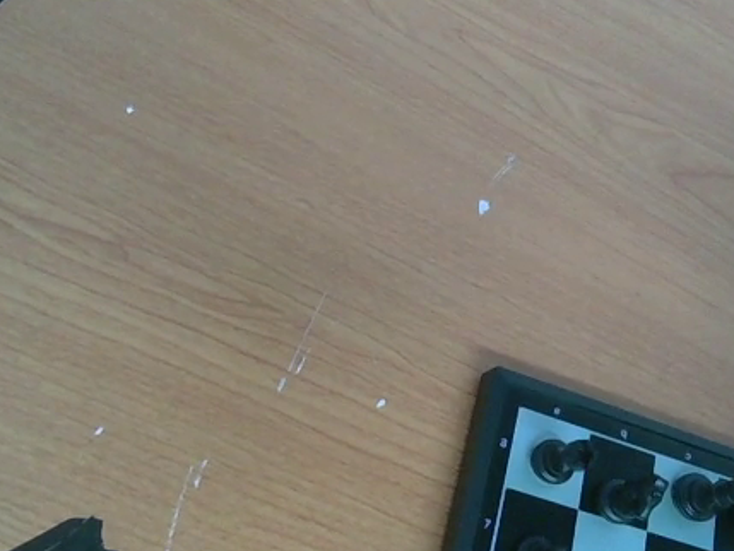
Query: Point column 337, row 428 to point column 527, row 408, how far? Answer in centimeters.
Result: Roughly 7.6 cm
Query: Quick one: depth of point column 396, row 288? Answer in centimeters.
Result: Roughly 28.9 cm
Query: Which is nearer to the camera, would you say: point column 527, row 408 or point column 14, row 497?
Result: Point column 14, row 497
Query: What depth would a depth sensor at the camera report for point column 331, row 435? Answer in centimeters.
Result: Roughly 25.9 cm
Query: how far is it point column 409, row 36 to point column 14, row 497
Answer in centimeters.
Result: Roughly 26.6 cm
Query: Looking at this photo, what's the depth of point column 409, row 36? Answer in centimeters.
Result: Roughly 34.4 cm
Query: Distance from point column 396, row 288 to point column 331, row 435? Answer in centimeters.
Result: Roughly 6.9 cm
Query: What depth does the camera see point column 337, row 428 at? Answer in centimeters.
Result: Roughly 26.0 cm
